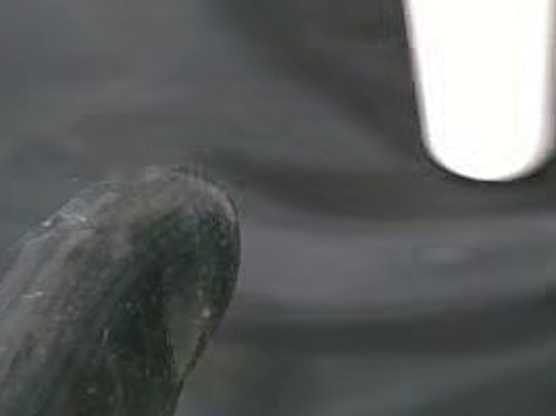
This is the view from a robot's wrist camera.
(1) Find the depth of the surface at <350, 175>.
[a] 36cm [b] 17cm
Solution: [b]
(2) The surface at <552, 140> or the surface at <109, 367>: which one is nearer the camera?
[a] the surface at <552, 140> [b] the surface at <109, 367>
Solution: [b]
(3) How far away does the surface at <405, 154> sit from the point where this was shot?
[a] 11cm [b] 17cm
Solution: [b]
(4) What's the length of the vector from the surface at <552, 140> to the surface at <109, 367>?
[a] 7cm [b] 12cm [c] 3cm [d] 4cm
Solution: [b]
